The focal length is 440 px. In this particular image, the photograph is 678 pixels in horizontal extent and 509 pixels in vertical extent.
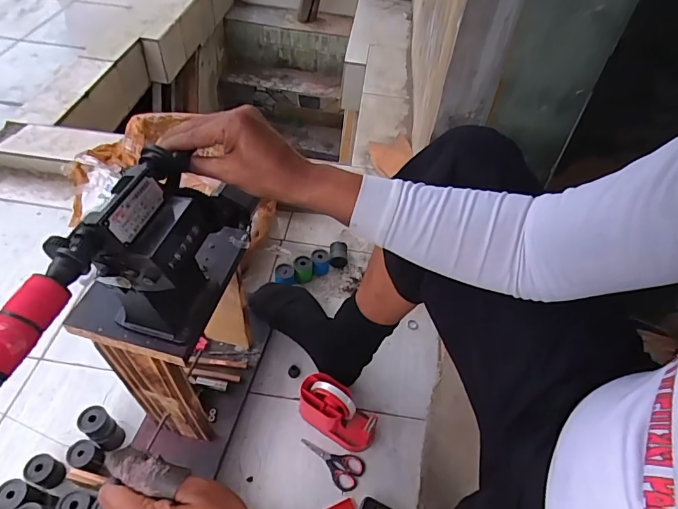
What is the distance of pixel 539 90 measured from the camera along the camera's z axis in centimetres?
69.0

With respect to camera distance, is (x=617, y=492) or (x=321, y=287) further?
(x=321, y=287)

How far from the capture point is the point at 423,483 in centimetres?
73.0

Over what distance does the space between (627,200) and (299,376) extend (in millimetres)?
684

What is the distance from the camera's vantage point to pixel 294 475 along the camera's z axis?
0.765 metres

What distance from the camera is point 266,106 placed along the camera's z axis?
253.9cm

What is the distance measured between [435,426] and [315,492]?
254 millimetres

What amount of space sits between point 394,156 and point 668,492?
1082 millimetres

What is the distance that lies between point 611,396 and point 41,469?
32.13 inches

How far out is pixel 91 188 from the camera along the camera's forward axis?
964 millimetres

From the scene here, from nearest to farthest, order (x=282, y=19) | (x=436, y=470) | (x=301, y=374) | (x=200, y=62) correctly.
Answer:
(x=436, y=470) < (x=301, y=374) < (x=200, y=62) < (x=282, y=19)

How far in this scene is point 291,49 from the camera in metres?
2.420

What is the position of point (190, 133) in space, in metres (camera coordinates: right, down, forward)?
(-0.153, -0.125, 0.450)

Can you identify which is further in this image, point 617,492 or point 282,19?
point 282,19

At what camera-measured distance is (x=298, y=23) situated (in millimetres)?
2386

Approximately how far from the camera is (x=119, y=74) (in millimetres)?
1546

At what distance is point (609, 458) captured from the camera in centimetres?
35.6

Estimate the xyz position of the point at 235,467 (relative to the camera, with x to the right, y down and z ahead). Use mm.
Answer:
(-180, 370, 760)

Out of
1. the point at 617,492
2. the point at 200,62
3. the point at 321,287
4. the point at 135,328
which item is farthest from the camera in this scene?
the point at 200,62

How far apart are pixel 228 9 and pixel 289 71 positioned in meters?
0.429

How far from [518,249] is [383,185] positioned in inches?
6.00

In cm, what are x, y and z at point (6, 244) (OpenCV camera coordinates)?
(-80.3, -2.4, 105.7)
